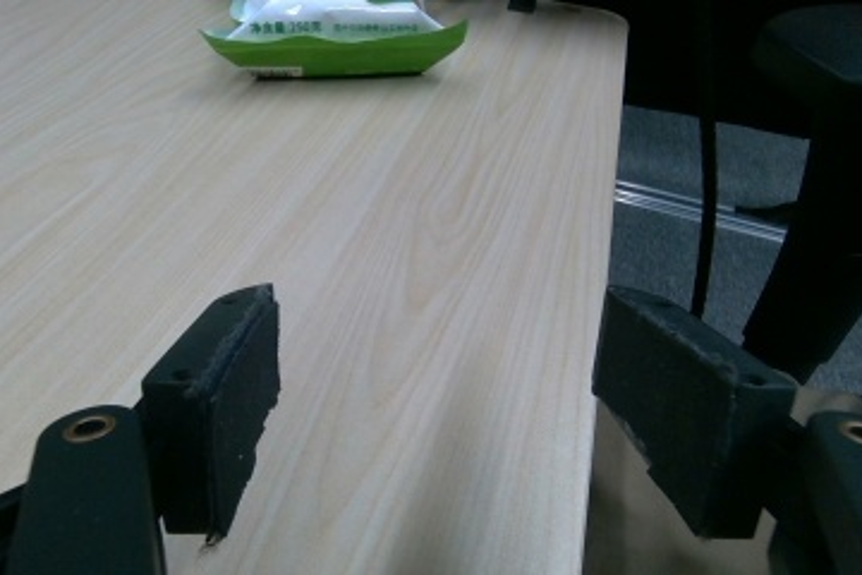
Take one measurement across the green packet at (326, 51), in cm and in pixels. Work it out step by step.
Physical span ≈ 13.1 cm
Opposite edges: (222, 54), (454, 48)
Span in the image = √((454 − 222)² + (54 − 48)²) = 232 px
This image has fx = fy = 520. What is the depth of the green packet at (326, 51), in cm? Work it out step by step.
Distance from the camera = focal length × physical span / span in the image = 520 × 13.1 / 232 = 29.4 cm
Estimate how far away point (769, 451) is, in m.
0.070
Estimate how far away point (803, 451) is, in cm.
6.6
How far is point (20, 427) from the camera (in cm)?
15.8
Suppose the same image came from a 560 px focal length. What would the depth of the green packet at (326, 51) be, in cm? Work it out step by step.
Distance from the camera = focal length × physical span / span in the image = 560 × 13.1 / 232 = 31.6 cm
